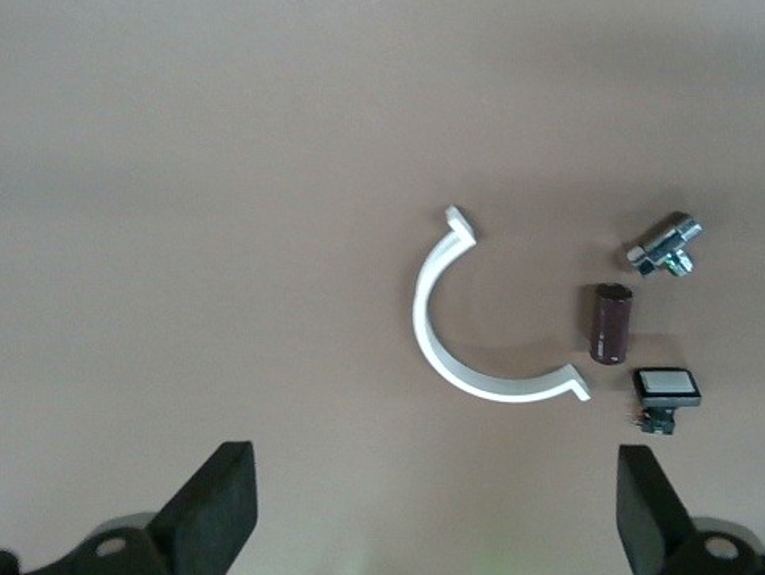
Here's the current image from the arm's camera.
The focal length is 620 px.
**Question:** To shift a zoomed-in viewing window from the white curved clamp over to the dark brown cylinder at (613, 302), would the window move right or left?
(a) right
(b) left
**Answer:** (a) right

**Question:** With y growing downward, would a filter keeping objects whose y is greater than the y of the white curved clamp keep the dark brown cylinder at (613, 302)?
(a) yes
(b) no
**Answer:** (b) no

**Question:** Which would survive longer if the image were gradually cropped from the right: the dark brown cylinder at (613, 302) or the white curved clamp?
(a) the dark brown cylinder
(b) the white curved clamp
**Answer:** (b) the white curved clamp

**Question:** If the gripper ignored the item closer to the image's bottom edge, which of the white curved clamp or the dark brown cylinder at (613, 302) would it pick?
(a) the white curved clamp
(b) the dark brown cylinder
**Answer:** (b) the dark brown cylinder

